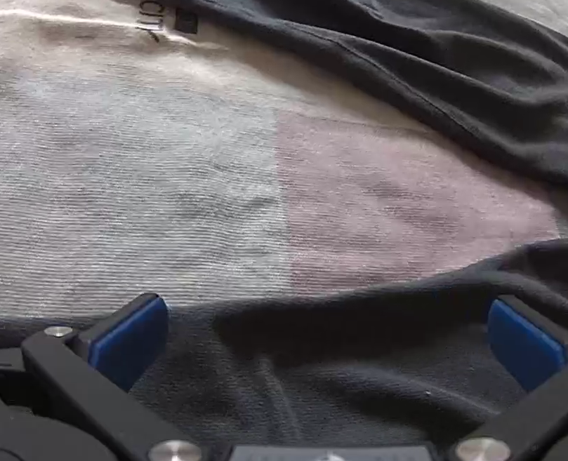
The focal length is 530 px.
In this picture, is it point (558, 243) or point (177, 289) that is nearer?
point (177, 289)

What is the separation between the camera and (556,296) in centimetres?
24.4

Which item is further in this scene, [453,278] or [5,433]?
[453,278]

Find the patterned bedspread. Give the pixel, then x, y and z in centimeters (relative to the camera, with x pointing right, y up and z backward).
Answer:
(55, 139), at (-9.9, 3.7, -20.9)

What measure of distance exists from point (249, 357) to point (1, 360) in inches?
4.27

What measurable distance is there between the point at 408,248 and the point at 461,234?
0.04 m

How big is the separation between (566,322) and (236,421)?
0.570ft

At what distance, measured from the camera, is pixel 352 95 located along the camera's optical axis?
0.28 metres

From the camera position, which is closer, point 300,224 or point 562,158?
point 300,224

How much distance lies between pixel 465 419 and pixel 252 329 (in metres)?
0.10

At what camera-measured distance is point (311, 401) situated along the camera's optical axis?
0.622ft

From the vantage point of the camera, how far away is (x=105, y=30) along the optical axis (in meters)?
0.25

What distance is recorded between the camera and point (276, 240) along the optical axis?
0.22 metres

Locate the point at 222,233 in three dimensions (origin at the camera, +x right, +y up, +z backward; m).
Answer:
(-0.025, -0.001, -0.217)

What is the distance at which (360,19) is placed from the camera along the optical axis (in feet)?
0.96

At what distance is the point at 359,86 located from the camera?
0.28 m

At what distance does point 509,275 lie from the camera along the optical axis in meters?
0.23

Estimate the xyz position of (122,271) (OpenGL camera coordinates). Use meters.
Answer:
(-0.062, -0.017, -0.194)
